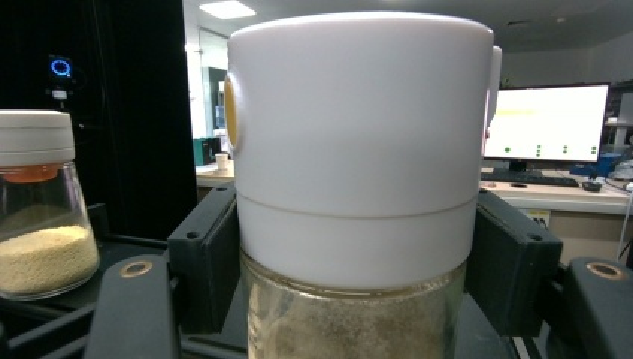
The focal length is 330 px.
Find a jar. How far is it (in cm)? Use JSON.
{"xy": [50, 255], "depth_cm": 21.6}
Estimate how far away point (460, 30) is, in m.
0.055
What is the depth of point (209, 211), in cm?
8.0
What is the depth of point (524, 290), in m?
0.070
